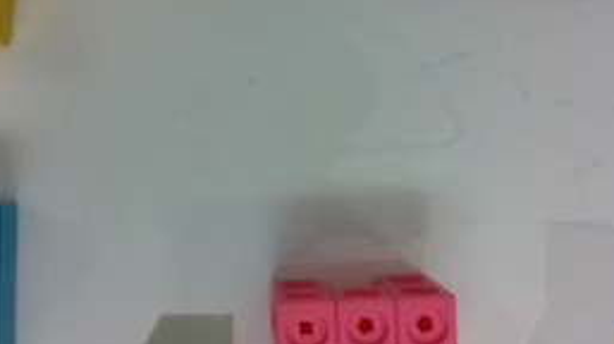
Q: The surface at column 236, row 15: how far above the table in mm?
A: It's 0 millimetres up.
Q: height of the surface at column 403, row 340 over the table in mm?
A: Its height is 39 millimetres.
